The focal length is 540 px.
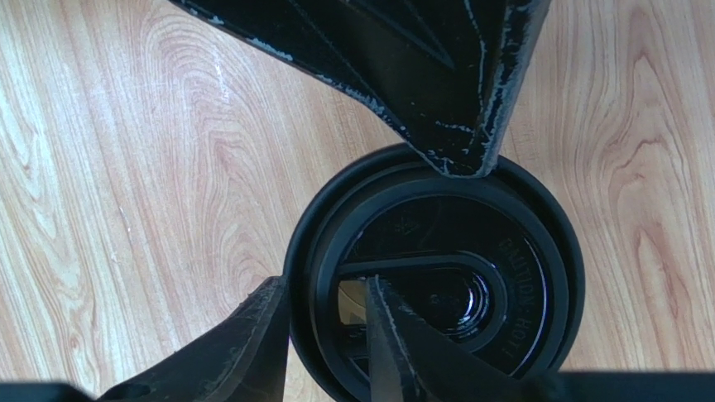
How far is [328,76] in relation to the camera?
101 mm

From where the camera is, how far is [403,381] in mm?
78

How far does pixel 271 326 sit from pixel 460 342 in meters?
0.066

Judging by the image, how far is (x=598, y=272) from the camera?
0.266m

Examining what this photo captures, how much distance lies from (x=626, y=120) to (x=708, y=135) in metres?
0.041

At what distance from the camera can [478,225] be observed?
0.153 meters

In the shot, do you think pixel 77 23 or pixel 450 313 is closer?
pixel 450 313

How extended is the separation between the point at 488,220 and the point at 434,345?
0.066 m

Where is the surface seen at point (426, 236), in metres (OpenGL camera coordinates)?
(0.020, -0.010, -0.153)

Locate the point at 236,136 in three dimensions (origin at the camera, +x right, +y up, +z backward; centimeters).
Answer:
(-5.7, 3.0, -25.1)

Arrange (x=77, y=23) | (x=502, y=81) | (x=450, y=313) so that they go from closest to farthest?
(x=502, y=81) < (x=450, y=313) < (x=77, y=23)

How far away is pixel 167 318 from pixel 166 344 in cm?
1.4

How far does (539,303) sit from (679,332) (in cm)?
16.3

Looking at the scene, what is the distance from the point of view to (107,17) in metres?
0.244

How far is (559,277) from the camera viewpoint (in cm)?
15.4

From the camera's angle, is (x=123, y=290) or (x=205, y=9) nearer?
(x=205, y=9)

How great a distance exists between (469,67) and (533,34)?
0.013 meters

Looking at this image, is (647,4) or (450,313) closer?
(450,313)

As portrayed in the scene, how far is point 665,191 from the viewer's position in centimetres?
26.5

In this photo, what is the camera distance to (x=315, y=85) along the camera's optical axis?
9.91 inches

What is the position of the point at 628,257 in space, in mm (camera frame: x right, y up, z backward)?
(132, -28, -267)

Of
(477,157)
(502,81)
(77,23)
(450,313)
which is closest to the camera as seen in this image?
(502,81)

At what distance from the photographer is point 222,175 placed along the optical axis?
0.826 ft
